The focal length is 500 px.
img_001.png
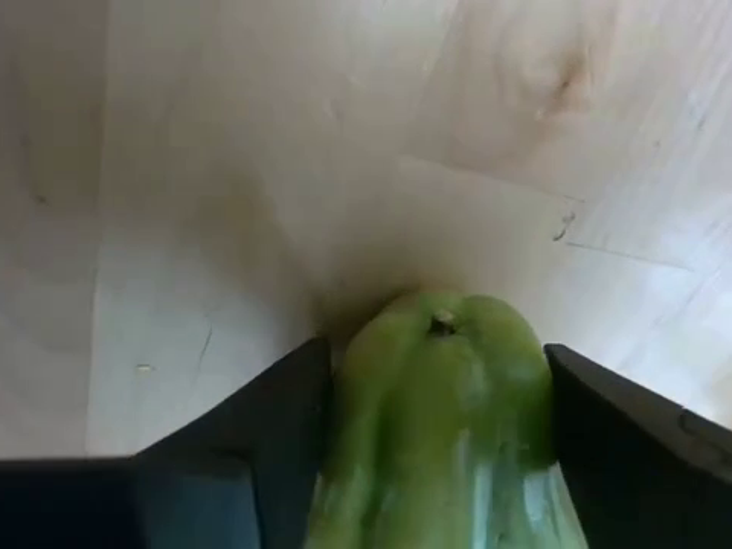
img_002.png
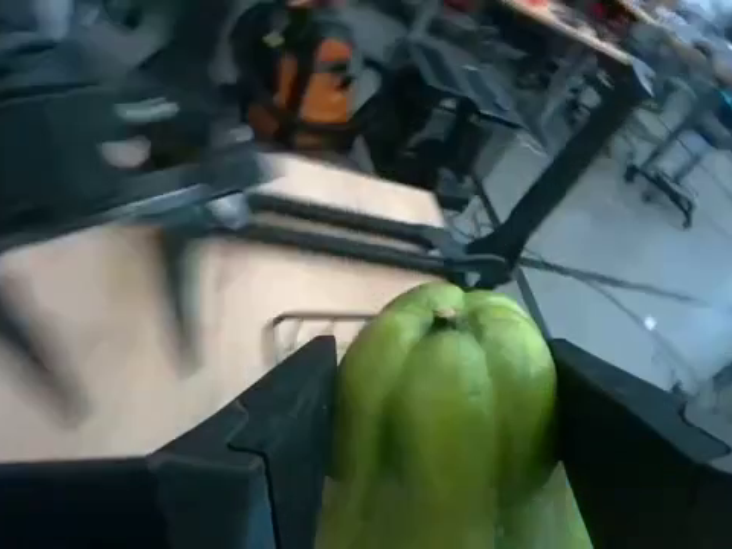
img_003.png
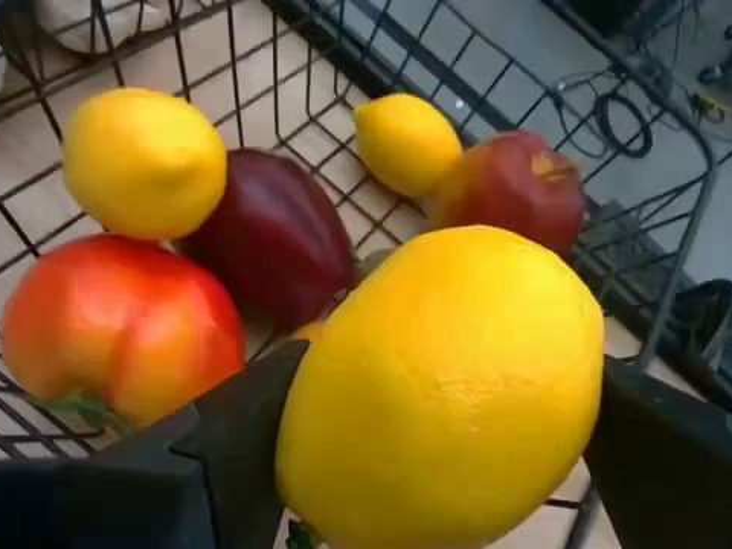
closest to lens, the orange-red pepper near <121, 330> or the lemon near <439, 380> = the lemon
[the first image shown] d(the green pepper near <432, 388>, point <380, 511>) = 0.023 m
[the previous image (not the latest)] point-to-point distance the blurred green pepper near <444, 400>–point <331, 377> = 0.024 m
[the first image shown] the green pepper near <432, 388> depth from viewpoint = 0.082 m
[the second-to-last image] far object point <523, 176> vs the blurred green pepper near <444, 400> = point <523, 176>
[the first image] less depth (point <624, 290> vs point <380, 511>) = point <380, 511>
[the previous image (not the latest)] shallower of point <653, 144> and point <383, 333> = point <383, 333>
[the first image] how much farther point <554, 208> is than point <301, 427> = 0.027 m
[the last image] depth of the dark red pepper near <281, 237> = 0.208 m
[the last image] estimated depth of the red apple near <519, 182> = 0.234 m
